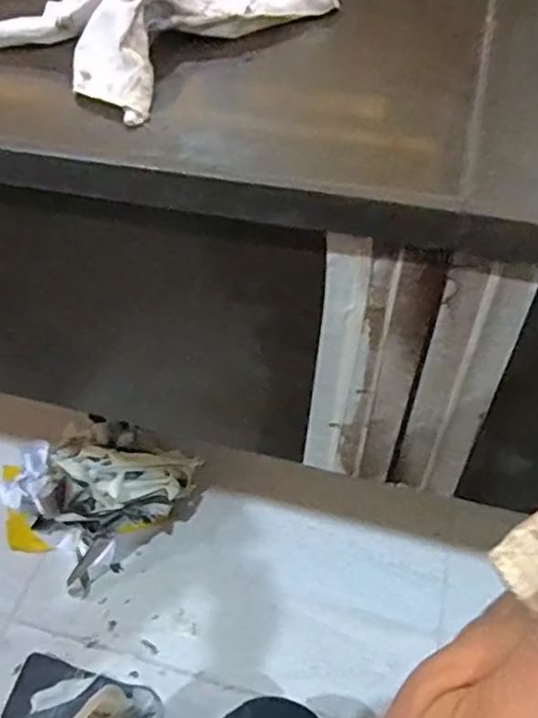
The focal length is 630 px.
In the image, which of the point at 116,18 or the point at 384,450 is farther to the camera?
the point at 384,450

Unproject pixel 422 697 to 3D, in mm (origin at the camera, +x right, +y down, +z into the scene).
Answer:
(43, 95, 177)

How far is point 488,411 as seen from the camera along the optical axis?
0.302 metres

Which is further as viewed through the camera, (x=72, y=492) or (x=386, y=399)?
(x=72, y=492)

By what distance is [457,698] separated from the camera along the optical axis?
0.172 meters

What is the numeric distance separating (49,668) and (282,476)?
17.15 inches

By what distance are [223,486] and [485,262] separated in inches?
33.51

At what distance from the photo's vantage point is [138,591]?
950 millimetres

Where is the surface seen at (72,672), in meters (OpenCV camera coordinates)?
(-0.269, 0.428, 0.854)

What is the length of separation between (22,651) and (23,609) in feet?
0.186

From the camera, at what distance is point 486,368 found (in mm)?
282

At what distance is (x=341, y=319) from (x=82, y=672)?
0.791 metres

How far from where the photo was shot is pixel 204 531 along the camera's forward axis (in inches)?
39.57

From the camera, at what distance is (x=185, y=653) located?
2.925 feet

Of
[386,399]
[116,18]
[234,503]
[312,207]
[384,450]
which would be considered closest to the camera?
[312,207]

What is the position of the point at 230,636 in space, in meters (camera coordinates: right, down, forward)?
(-0.055, 0.398, 0.898)

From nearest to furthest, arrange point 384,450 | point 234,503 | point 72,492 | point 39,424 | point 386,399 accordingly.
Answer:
point 386,399
point 384,450
point 72,492
point 234,503
point 39,424

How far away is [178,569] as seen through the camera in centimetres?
96.9

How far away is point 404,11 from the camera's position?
1.075 ft

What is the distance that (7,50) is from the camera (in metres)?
0.304

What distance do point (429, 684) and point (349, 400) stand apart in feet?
0.537

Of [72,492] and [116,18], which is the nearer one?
[116,18]

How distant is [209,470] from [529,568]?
0.886 metres
